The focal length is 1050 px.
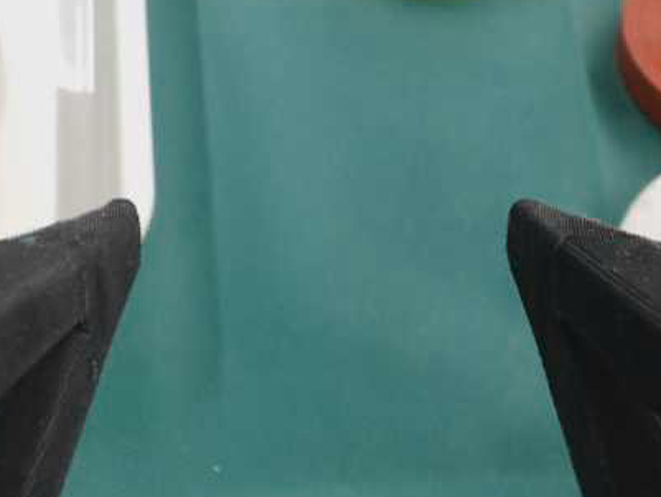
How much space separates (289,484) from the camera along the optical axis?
319mm

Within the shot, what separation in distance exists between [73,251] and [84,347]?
0.016 meters

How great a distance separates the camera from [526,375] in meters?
0.327

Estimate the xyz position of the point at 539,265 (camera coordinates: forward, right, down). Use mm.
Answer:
(149, 30, 2)

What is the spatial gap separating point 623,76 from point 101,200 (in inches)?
7.25

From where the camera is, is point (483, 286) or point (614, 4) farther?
point (614, 4)

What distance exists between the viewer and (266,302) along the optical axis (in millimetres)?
341

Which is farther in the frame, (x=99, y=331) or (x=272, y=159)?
(x=272, y=159)

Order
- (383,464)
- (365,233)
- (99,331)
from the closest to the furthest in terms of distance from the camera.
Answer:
(99,331)
(383,464)
(365,233)

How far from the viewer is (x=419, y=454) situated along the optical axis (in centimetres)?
32.0

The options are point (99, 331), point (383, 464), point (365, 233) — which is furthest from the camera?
point (365, 233)

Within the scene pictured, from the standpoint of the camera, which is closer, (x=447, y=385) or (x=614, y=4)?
(x=447, y=385)

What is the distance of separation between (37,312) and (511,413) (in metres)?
0.224

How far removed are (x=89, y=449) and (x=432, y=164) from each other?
0.145m

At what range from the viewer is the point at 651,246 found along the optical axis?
0.136 meters

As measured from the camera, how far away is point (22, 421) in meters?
0.134

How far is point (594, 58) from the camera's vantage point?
0.368 metres

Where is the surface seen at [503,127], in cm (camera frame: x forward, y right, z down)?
(36.0, 5.9, -4.1)

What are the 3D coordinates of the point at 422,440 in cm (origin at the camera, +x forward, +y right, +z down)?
(32.2, 2.8, 5.8)

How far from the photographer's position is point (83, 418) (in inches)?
5.66

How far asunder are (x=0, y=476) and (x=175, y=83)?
0.262 m

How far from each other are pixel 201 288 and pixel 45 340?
22.0 centimetres

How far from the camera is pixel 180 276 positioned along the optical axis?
34.7cm
